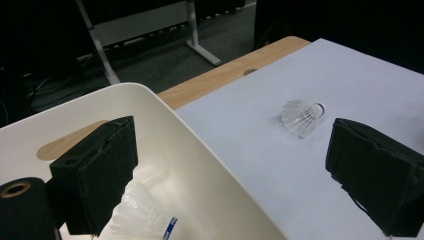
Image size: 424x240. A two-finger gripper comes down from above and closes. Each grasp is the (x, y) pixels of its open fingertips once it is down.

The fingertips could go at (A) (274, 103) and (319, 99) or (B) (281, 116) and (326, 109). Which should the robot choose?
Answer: B

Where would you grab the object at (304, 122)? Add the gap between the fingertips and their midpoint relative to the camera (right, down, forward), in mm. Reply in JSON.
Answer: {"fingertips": [[279, 116], [328, 109]], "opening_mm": 89, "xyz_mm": [161, -12, 380]}

